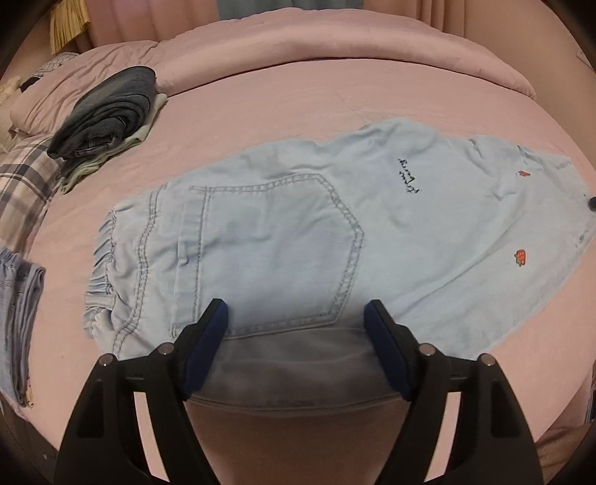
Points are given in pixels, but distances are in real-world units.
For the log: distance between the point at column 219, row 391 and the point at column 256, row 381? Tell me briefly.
2.5 cm or so.
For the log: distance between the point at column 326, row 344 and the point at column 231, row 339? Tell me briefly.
5.9 cm or so.
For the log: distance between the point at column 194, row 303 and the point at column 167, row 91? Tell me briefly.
49.3 cm or so.
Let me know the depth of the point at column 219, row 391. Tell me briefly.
About 10.9 cm.
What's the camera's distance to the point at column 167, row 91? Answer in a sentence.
I'd estimate 36.5 cm.
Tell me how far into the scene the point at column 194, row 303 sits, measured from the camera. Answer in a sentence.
I'd estimate 14.0 cm.
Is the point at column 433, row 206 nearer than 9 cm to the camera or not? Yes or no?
No
